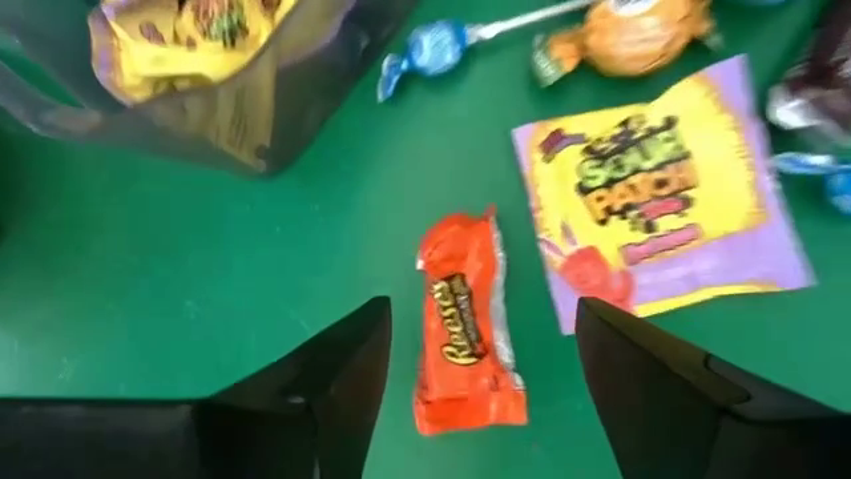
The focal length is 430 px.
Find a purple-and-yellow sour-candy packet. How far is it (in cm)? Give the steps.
Position in the image: (666, 234)
Endpoints: (626, 105), (687, 304)
Size in pixels = √((687 - 626)² + (304 - 105)²) = 208 px
Physical size ≈ 7.4 cm
Distance = focal length × physical size / size in pixels = 430 × 7.4 / 208 = 15.3 cm
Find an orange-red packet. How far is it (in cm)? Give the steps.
Position in the image: (471, 391)
Endpoints: (448, 218), (472, 428)
Size in pixels = √((472 - 448)² + (428 - 218)²) = 211 px
Physical size ≈ 7.5 cm
Distance = focal length × physical size / size in pixels = 430 × 7.5 / 211 = 15.3 cm
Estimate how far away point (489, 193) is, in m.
0.17
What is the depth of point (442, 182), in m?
0.17
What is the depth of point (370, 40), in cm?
17.2
